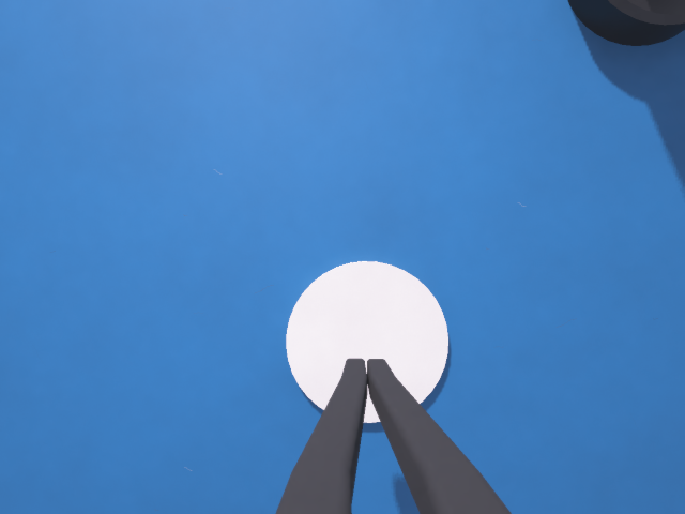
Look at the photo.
Query: what depth is the coaster near (366, 329) at
In millimeters, please. No need to be exact. Reply in plain English.
Result: Approximately 182 mm.
Query: Quick one: depth of the point at (287, 441) (millimeters)? No need to be exact. Reply in plain English.
Result: The point at (287, 441) sits about 189 mm away.
Query: What's the z-distance of the point at (115, 130) from the camera (millimeters)? No need to be exact. Reply in plain English.
Result: Looks like 185 mm.
Query: How far do you reckon the coaster near (366, 329) is from the point at (278, 70) (millimeters)? No need to be exact. Reply in plain English.
Result: The distance is about 163 mm.
Query: How far do you reckon the point at (21, 112) is from the point at (680, 416) (millimeters)? No need to be exact. Reply in plain English.
Result: Approximately 437 mm.
Query: Give the 3D distance separating the point at (287, 441) and the point at (115, 130). In millimeters, please. No need to be exact. Reply in plain English.
Result: 216 mm
